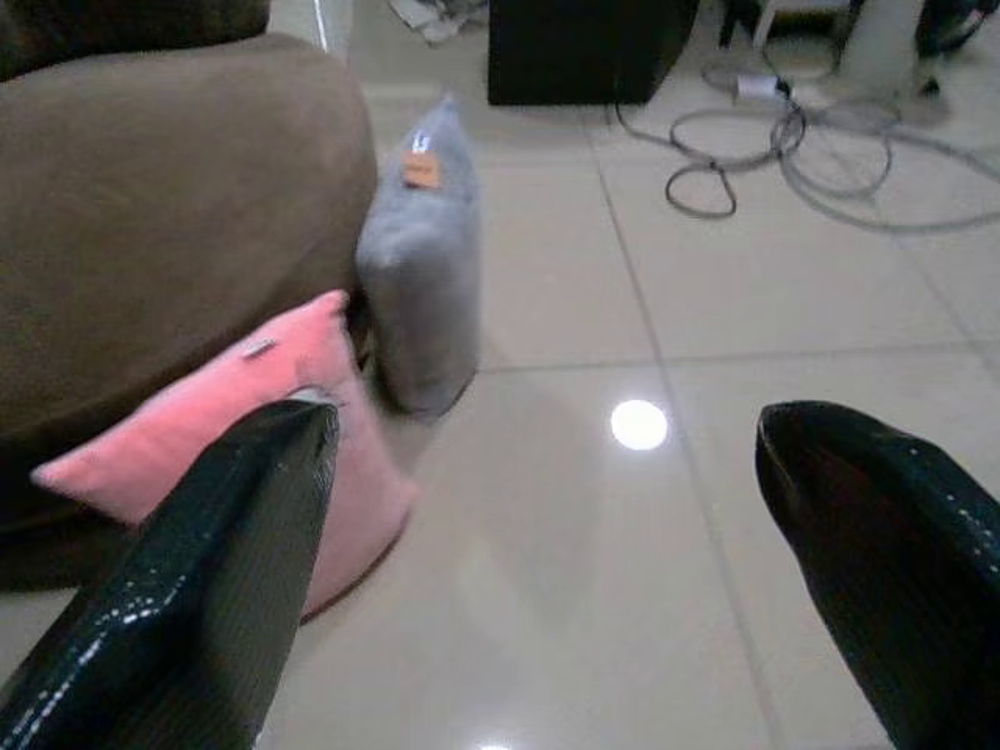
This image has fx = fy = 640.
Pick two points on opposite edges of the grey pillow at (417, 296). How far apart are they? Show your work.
Real span ≈ 40.0 cm
Edge pixels: (417, 121), (417, 416)
Apparent span = 416 − 121 = 295 px
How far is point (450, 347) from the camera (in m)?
0.812
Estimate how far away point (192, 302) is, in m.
0.584
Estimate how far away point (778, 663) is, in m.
0.742
